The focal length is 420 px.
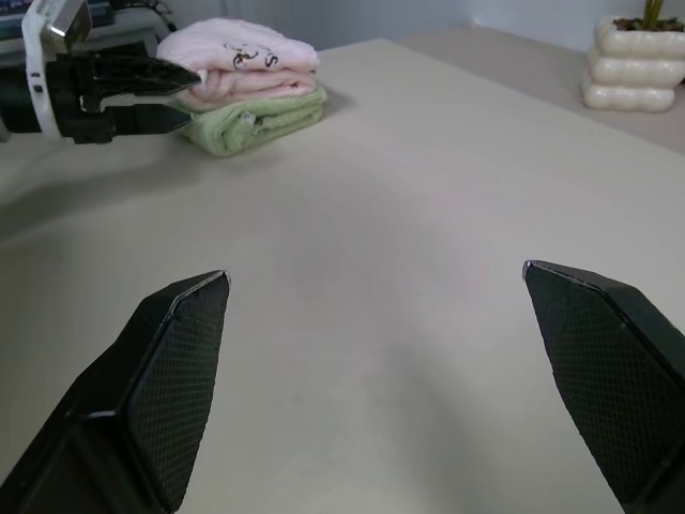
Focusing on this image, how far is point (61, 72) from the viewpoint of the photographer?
1.000 ft

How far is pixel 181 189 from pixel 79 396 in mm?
365

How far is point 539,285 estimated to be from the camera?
9.5cm

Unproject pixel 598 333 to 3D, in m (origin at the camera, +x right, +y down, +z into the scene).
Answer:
(0.045, 0.013, 0.073)

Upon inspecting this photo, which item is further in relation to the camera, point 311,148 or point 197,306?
point 311,148

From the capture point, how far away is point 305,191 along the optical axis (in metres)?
0.375

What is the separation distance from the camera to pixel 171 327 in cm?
6.9

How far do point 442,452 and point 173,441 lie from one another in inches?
6.03

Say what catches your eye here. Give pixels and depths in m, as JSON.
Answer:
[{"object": "towel", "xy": [241, 60], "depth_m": 0.422}]

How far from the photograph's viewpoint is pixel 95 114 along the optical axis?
323 mm

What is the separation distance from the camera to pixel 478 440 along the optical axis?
18.7 centimetres

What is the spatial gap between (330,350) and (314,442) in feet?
0.172

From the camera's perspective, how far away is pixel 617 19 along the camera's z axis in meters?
0.465

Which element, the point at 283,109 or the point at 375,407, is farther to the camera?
the point at 283,109

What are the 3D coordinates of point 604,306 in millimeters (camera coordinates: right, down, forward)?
(46, 9, 72)

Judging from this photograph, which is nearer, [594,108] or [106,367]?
[106,367]

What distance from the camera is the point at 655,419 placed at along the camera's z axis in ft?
0.197

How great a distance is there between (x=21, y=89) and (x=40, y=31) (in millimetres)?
44
